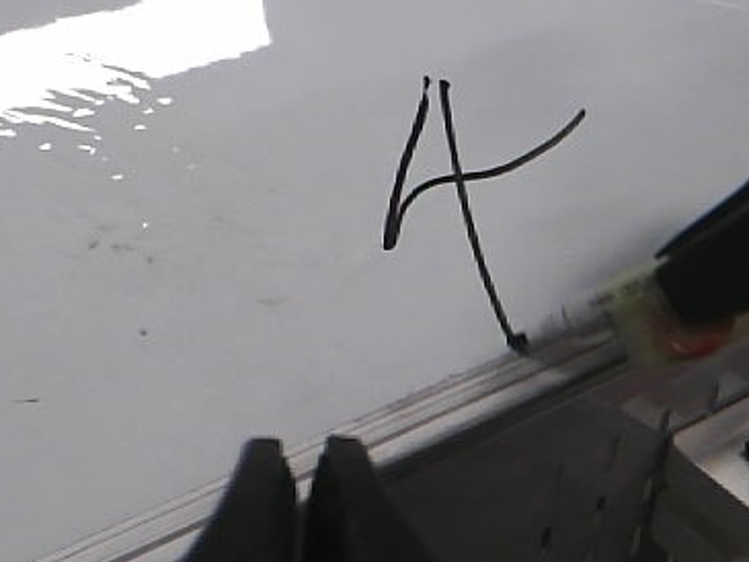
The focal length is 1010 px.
- Operator question: how far should I jog the arm left/right and up/down to center on the whiteboard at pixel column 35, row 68? A rough figure will do. Say it as you would aloud.
- left by nine centimetres, up by zero centimetres
- What forward advance puts the fingertips level with the whiteboard? A rough figure will do. Say it as you would aloud.
- twenty-four centimetres
